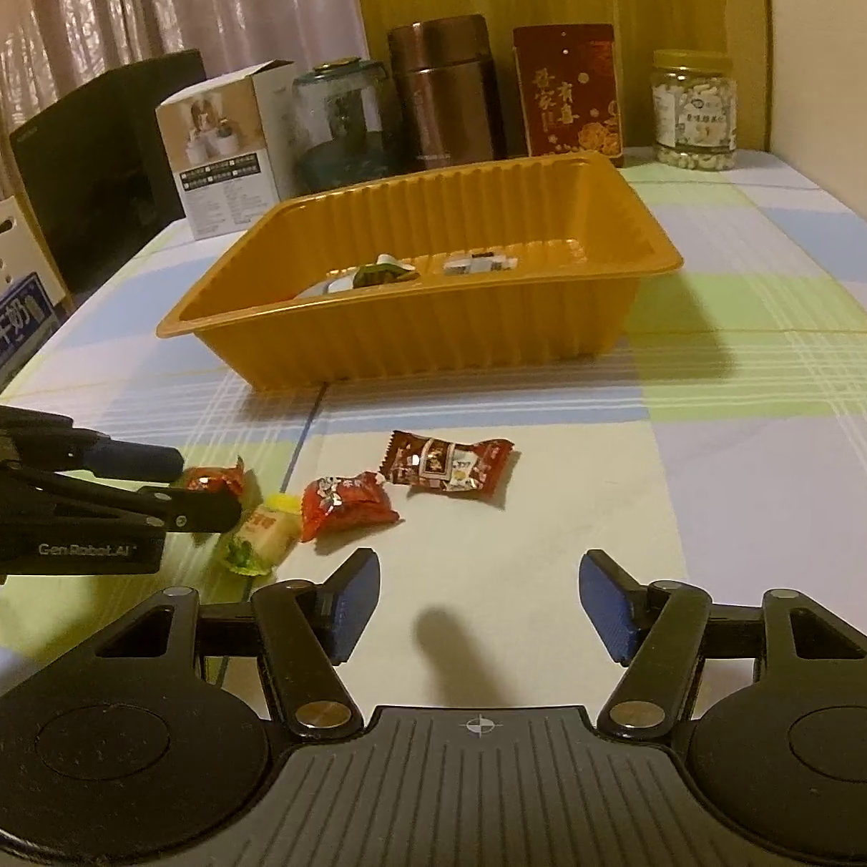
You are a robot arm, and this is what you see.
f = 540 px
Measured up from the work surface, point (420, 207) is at 37 millimeters.
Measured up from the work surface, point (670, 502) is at 0 millimeters.
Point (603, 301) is 41 millimeters above the work surface.
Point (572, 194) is 36 millimeters above the work surface.
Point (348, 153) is 58 millimeters above the work surface.
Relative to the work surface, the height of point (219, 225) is 15 millimeters.
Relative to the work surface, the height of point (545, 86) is 99 millimeters.
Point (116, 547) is 61 millimeters above the work surface.
